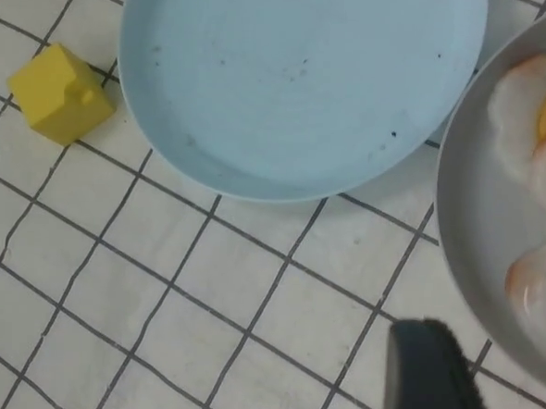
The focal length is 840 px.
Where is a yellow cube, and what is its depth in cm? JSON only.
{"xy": [57, 92], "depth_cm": 43.2}
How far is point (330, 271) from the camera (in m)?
0.393
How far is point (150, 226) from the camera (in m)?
0.432
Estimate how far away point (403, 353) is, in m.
0.101
